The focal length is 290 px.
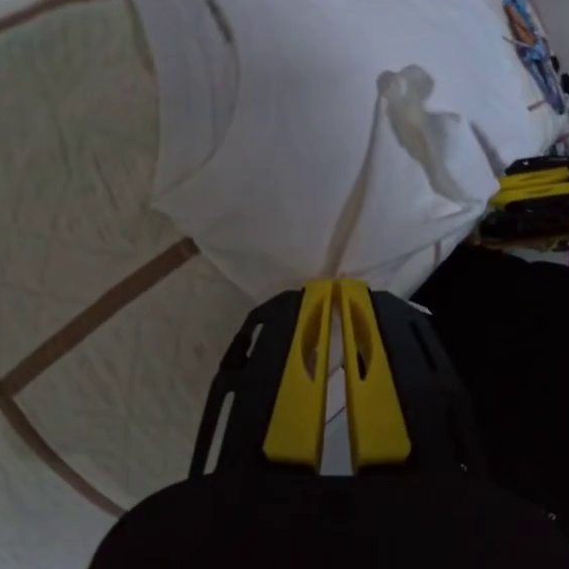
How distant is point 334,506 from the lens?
45 mm

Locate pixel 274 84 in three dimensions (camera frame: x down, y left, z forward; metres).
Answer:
(-0.136, 0.011, 0.169)

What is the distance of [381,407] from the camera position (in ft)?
0.223

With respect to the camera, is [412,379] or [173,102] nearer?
[412,379]

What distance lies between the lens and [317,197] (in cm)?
19.4

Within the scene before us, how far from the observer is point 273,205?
0.182 meters

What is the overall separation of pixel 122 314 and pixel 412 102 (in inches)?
11.68

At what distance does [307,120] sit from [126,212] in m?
0.133

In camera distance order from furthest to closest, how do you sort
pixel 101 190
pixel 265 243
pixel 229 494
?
pixel 265 243
pixel 101 190
pixel 229 494

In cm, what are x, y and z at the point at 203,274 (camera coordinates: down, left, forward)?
(-0.6, 4.9, 17.0)

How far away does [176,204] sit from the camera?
0.515ft

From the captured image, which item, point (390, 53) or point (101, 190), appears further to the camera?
point (390, 53)

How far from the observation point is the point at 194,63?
0.477 ft

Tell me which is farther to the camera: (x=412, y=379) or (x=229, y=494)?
(x=412, y=379)

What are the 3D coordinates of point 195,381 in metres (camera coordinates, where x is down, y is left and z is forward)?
(0.062, 0.059, 0.175)

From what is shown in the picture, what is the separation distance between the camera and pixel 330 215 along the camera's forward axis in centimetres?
20.0

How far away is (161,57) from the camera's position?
136 mm

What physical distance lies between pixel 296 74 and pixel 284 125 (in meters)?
0.045

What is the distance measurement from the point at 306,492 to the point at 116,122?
0.187 m

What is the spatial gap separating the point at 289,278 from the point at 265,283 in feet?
0.057

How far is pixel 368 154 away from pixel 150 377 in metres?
0.222

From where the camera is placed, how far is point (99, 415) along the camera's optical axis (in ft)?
0.480

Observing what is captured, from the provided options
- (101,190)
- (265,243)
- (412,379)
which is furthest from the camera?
(265,243)
